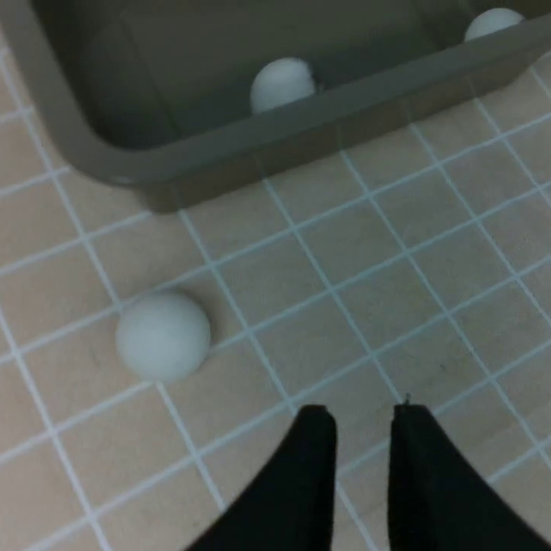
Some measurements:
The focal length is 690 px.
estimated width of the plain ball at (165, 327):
3.9 centimeters
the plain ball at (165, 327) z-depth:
29.3 centimeters
